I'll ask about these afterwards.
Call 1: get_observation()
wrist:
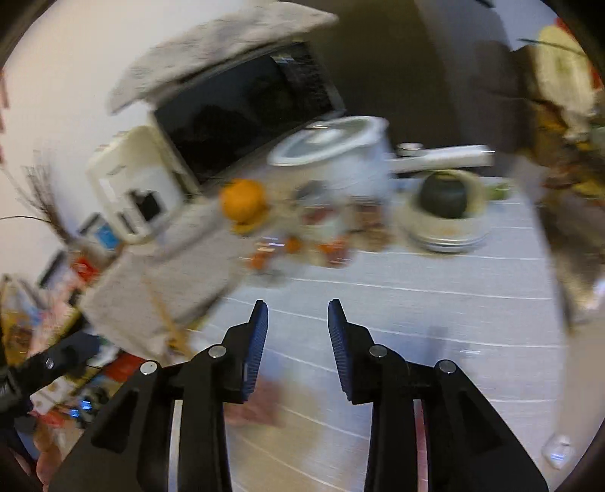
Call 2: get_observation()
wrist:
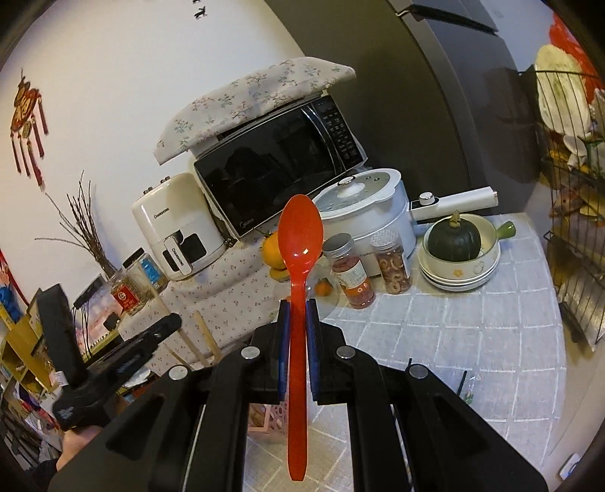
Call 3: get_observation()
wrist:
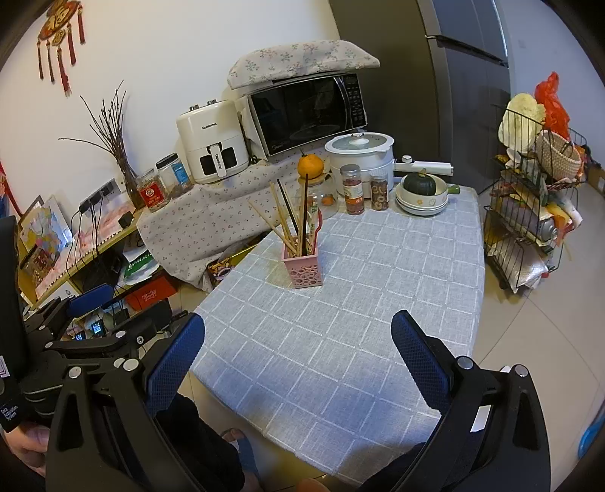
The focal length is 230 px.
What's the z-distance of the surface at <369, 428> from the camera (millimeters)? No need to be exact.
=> About 270 millimeters
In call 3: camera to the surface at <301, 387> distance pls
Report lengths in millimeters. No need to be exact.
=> About 357 millimeters
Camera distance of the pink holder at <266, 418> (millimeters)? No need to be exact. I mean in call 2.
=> About 224 millimeters
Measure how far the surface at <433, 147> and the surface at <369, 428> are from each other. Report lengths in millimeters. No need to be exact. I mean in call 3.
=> About 969 millimeters
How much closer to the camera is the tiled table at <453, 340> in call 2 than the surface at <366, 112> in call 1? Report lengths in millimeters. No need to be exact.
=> 404 millimeters
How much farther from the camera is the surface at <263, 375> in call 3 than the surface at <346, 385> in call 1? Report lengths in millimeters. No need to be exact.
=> 322 millimeters
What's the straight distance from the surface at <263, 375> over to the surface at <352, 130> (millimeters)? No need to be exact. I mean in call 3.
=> About 935 millimeters
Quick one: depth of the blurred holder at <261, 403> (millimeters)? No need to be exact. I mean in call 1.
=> About 272 millimeters
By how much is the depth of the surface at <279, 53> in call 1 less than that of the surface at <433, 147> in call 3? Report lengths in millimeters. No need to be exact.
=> 344 millimeters
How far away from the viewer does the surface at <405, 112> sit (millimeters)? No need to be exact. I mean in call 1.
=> About 558 millimeters
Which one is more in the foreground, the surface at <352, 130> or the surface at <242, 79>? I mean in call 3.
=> The surface at <242, 79>
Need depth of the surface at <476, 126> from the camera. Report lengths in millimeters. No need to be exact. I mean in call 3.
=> About 696 millimeters
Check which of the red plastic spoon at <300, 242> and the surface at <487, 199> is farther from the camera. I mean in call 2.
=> The surface at <487, 199>
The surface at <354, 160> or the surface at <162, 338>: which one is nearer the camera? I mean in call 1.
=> The surface at <354, 160>
